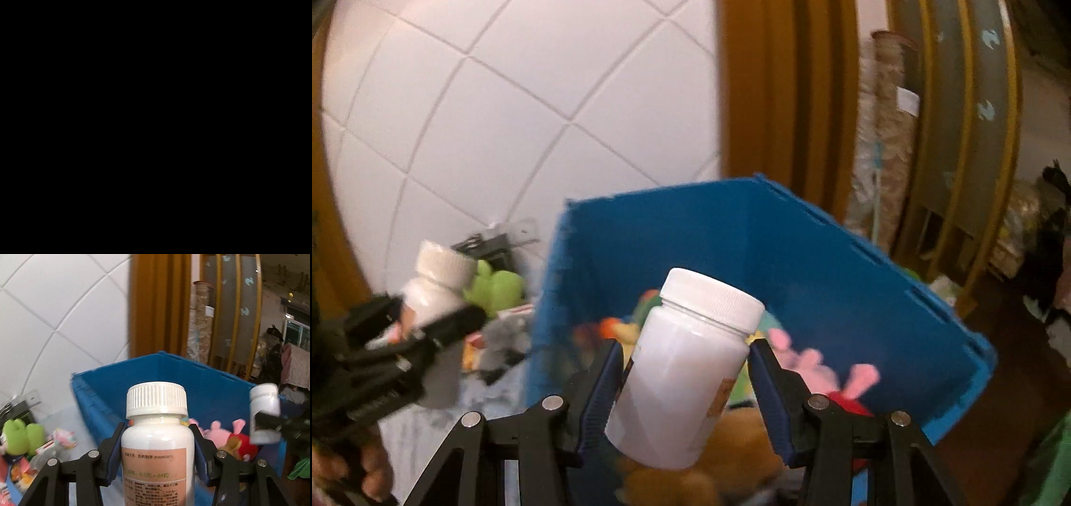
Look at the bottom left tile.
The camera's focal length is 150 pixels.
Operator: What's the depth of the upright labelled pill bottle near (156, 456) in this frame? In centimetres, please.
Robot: 7.5
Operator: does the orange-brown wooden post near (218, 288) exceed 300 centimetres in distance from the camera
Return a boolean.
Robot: False
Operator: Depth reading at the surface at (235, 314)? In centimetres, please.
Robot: 115.9
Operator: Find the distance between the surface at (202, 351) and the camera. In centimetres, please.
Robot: 125.4
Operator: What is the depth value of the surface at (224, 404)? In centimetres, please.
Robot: 46.7
